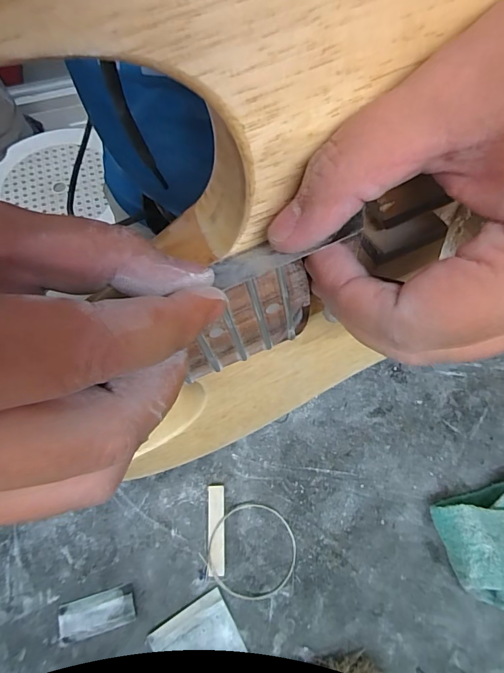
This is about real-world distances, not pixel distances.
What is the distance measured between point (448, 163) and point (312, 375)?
0.501ft

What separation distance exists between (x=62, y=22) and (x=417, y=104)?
81 mm

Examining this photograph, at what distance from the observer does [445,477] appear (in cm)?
27.7

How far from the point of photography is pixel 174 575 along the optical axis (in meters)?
0.257

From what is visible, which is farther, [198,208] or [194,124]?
[194,124]

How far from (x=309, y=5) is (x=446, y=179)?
0.173 ft

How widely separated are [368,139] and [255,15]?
0.128 ft

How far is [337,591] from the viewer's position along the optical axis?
0.827 ft

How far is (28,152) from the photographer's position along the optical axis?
793mm

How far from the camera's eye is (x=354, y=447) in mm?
285

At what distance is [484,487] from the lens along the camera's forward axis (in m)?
0.271

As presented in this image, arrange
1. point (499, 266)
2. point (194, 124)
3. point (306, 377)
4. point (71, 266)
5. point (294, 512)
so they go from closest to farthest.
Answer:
point (499, 266)
point (71, 266)
point (194, 124)
point (306, 377)
point (294, 512)

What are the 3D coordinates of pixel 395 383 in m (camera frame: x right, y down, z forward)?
(0.106, 0.035, 0.301)

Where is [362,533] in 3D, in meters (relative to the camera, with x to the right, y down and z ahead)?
(0.072, 0.128, 0.264)

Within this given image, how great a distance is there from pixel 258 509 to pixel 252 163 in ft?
0.741

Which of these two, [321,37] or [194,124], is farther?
[194,124]

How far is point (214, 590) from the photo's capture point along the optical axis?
0.826 feet

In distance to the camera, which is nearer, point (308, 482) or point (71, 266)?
point (71, 266)

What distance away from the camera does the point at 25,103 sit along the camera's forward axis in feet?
4.285

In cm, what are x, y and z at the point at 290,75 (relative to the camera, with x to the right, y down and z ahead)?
(1.0, -6.5, 10.2)

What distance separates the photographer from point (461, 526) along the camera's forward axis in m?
0.238

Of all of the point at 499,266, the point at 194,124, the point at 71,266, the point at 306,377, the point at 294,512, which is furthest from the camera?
the point at 294,512

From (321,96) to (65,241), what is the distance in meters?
0.079
